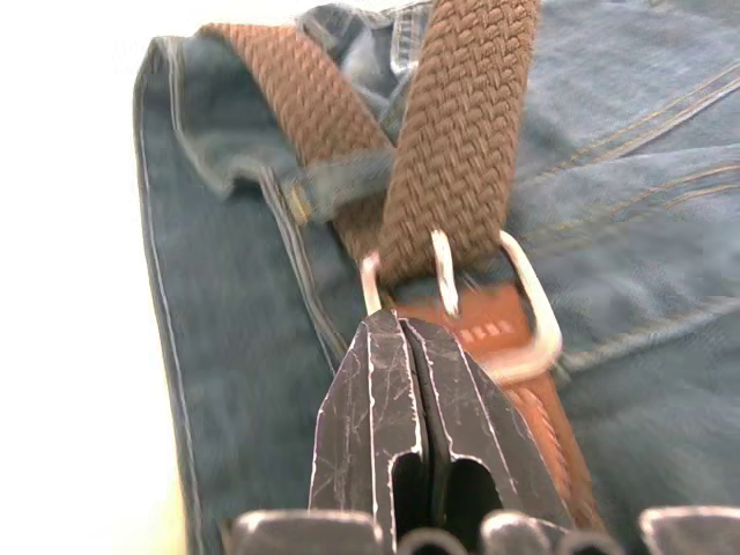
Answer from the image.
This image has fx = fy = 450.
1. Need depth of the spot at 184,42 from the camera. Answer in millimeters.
approximately 154 millimeters
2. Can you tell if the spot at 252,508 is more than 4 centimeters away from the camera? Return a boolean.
true
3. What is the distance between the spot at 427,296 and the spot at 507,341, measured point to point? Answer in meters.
approximately 0.022 meters
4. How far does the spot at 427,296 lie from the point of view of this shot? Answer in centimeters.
approximately 11.5 centimeters
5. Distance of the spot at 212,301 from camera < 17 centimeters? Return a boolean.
true
